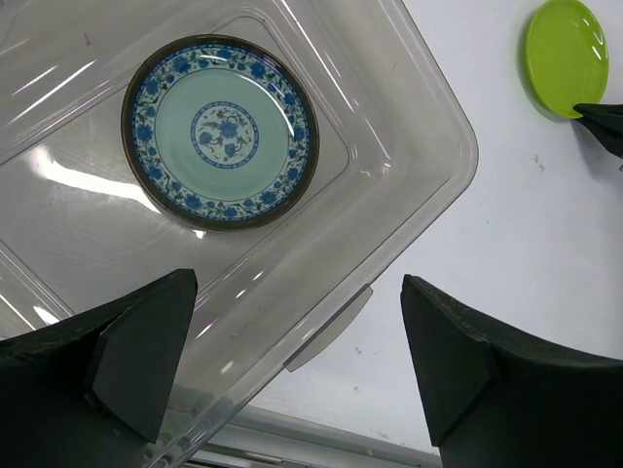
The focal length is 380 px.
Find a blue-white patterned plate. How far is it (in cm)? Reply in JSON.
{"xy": [219, 126], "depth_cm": 30.1}
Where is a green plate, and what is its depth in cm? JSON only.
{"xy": [566, 43], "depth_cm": 49.1}
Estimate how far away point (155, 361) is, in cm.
11.4
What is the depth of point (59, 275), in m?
0.300
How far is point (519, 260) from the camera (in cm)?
48.1
